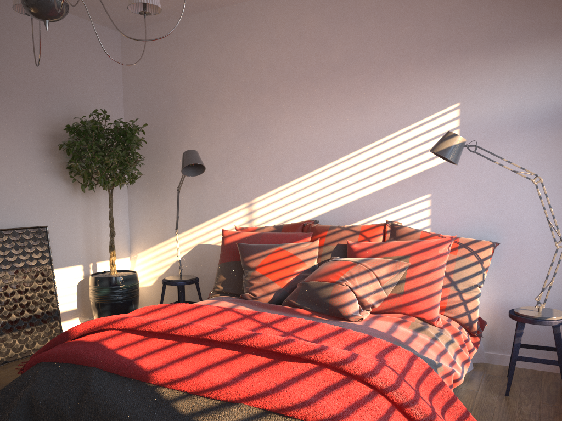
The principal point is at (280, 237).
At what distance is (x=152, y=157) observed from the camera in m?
4.86

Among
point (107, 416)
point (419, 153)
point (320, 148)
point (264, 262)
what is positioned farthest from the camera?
point (320, 148)

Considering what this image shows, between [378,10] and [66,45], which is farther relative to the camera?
[66,45]

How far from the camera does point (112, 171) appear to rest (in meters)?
4.35

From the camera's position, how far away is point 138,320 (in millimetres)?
2359

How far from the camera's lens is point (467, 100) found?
343 centimetres

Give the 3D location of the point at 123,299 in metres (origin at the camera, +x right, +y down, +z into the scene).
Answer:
(-1.40, 0.55, 4.31)

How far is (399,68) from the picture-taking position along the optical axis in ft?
11.9

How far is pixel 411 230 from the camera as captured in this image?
11.3 feet

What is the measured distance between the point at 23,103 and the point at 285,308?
286 cm

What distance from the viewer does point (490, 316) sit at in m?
3.47

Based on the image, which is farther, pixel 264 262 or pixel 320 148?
pixel 320 148

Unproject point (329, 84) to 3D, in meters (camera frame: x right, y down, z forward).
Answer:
(0.39, -1.23, 3.90)

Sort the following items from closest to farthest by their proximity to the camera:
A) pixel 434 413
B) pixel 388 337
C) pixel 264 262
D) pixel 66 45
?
pixel 434 413 → pixel 388 337 → pixel 264 262 → pixel 66 45

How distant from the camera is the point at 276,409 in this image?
176 cm

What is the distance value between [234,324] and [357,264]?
3.07 feet

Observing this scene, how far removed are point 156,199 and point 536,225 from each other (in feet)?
11.2

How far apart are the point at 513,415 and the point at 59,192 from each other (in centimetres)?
393

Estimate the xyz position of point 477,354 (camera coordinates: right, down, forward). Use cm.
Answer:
(138, 83, 341)

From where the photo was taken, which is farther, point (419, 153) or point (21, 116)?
point (21, 116)

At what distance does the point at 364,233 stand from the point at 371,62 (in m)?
1.33

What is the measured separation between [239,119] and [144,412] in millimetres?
2968

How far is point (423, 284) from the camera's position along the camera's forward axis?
2932 millimetres
